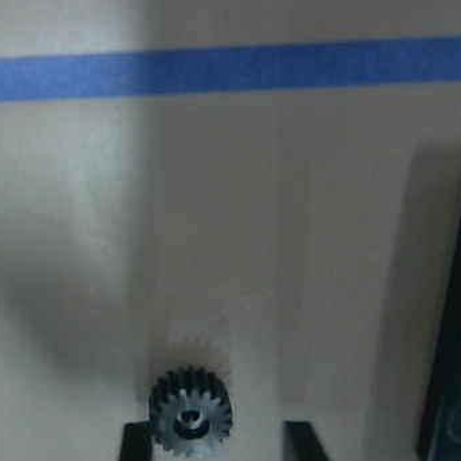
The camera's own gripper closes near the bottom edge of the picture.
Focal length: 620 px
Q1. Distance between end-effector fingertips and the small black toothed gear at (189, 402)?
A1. approx. 0.7 in

